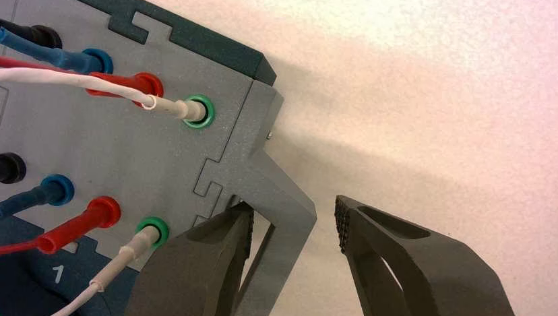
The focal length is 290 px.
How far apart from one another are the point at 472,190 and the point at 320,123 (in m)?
0.118

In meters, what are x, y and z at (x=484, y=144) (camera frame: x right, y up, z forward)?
(0.142, 0.009, 0.197)

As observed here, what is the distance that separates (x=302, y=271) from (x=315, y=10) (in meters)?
0.188

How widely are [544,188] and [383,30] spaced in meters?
0.157

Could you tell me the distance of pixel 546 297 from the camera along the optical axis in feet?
0.693

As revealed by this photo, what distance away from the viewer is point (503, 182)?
7.87 inches

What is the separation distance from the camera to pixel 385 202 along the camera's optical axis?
207mm

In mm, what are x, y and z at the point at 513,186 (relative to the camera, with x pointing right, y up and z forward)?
(164, -20, 200)

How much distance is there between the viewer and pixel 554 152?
19.5cm

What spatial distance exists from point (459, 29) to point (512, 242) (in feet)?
0.511

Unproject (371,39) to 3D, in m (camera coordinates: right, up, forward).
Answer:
(0.062, 0.080, 0.192)

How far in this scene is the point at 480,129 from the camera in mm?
195

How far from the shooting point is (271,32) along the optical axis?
0.196m

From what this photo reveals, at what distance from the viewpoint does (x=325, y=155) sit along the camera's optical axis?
0.205 meters

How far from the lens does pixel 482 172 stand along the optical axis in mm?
200

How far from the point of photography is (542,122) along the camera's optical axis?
0.193 m

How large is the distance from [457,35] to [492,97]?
0.048 meters

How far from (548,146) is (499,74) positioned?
0.200 feet
